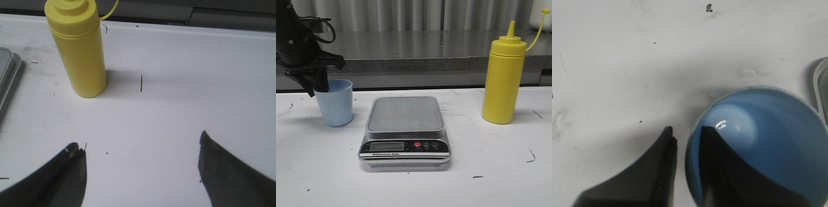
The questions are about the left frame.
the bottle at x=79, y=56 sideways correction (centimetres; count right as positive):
-7.8
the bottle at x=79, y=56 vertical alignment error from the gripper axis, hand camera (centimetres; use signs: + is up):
+2.5
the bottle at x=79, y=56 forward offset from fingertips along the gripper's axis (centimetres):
17.8
